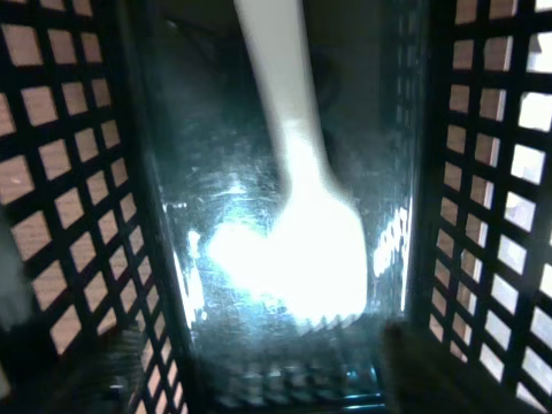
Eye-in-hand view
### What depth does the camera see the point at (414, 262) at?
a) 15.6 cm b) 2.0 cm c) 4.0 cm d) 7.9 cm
a)

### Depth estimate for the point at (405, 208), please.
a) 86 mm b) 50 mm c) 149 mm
c)

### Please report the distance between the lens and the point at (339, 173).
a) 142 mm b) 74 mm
a)

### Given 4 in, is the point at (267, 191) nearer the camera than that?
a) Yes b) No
b)

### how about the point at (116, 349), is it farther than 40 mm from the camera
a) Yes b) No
a)

